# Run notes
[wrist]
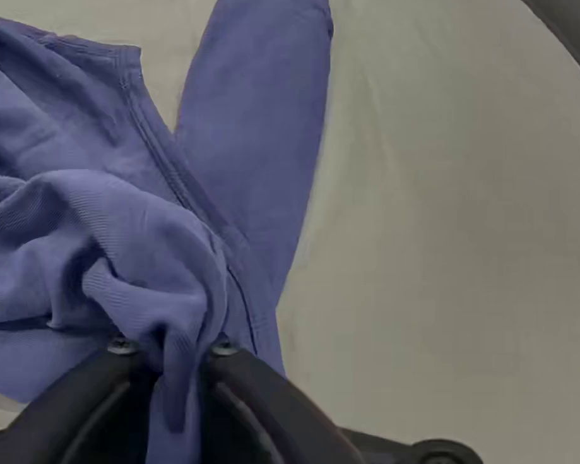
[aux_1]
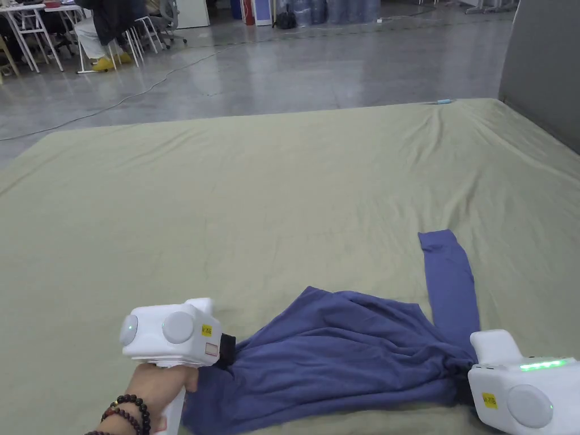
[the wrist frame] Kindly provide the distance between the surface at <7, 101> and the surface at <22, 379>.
5.1 inches.
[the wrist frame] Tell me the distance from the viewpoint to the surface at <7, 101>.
4.9 inches.
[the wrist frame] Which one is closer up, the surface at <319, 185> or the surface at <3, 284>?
The surface at <3, 284>.
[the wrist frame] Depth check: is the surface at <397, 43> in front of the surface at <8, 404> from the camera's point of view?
No.
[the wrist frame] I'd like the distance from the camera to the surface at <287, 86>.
8.2 inches.
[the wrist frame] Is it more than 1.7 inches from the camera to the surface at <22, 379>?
Yes.
